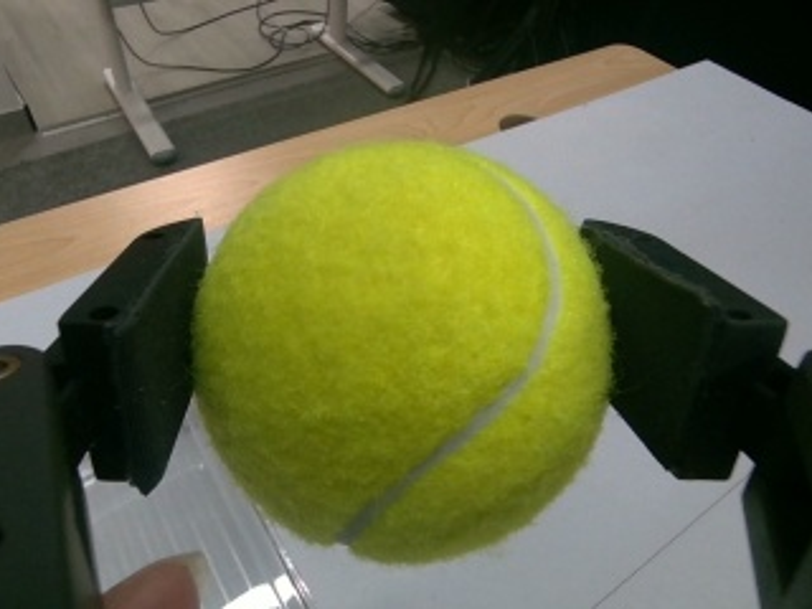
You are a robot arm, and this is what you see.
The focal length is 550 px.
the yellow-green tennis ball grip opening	6.8 cm
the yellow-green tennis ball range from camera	7.7 cm
